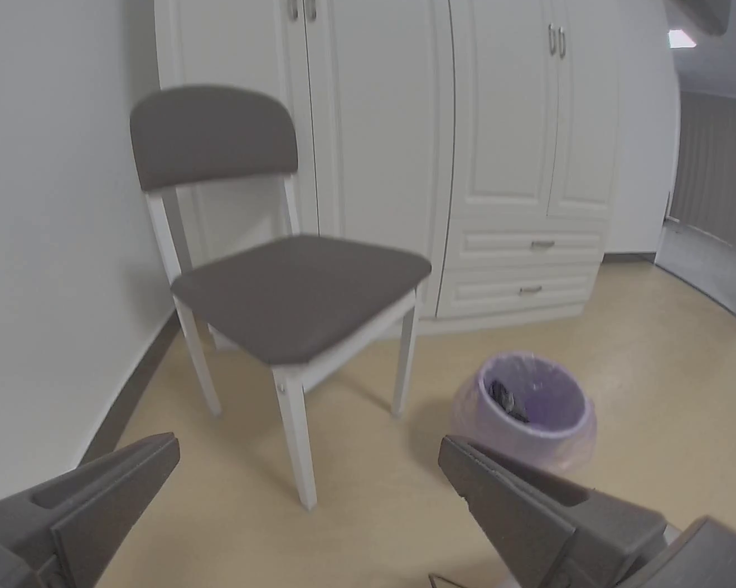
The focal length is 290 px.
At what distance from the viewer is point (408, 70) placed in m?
0.665

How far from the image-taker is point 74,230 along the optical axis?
18.17 inches

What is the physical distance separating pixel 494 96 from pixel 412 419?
941mm

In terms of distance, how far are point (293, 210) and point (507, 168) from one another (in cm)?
67.2

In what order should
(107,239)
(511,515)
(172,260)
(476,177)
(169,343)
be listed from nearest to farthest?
1. (511,515)
2. (172,260)
3. (107,239)
4. (476,177)
5. (169,343)

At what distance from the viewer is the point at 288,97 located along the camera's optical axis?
2.074 ft

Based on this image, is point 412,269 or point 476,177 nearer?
point 412,269

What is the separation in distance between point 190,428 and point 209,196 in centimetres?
64.8

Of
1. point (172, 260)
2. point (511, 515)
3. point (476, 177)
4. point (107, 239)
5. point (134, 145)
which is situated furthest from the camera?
point (476, 177)

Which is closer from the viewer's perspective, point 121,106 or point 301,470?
point 301,470

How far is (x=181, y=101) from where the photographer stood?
0.407 meters

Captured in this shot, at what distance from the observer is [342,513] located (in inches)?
19.82

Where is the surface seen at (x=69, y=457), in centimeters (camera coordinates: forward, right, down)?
(35.7, -62.4, 36.7)

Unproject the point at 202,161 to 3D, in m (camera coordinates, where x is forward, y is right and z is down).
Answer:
(0.467, -0.309, -0.261)

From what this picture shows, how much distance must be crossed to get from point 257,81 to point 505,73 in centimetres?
70.9

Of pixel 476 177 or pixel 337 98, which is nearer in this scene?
pixel 337 98

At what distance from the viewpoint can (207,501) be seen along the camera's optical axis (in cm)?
47.1

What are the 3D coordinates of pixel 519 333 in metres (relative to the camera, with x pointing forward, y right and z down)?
(1.120, 0.613, 0.155)

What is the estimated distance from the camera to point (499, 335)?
3.625ft

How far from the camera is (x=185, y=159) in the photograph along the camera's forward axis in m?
0.438

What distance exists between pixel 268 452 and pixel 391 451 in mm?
296

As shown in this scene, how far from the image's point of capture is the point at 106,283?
58.9cm

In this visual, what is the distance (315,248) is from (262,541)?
613 millimetres
